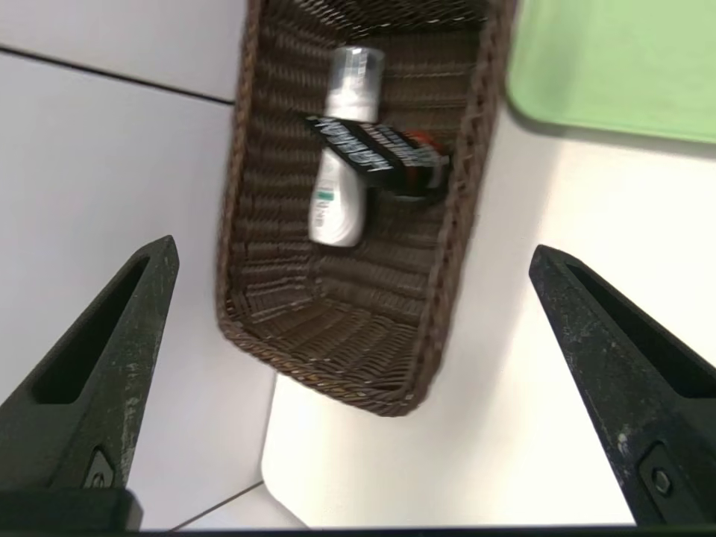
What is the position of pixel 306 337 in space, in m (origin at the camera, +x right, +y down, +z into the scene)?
(-0.042, 0.055, 0.380)

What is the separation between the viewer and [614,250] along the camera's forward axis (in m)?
0.318

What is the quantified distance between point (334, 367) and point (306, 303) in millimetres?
98

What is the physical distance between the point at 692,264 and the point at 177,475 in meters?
0.437

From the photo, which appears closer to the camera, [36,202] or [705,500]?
[705,500]

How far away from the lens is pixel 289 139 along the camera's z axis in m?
0.390

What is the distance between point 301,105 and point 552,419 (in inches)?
12.00

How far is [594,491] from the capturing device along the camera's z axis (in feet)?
1.091

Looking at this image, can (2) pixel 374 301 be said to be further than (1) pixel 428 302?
Yes

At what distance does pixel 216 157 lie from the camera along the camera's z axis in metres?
0.368

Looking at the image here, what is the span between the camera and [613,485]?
32.6 centimetres

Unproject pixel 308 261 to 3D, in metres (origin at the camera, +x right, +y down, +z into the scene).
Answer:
(-0.046, -0.006, 0.438)

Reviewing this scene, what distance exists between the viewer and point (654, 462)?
82 mm

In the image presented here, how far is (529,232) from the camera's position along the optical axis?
0.349 metres

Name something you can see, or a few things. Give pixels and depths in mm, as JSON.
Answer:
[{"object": "dark brown basket", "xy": [330, 358], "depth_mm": 354}, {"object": "black tube", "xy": [378, 149], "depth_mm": 284}, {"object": "white bottle", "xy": [341, 186], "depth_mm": 377}]

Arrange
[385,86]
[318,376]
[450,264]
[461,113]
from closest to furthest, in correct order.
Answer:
[450,264]
[318,376]
[461,113]
[385,86]

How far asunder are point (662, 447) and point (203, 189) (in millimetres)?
346

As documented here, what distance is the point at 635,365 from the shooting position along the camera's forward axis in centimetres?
8.5
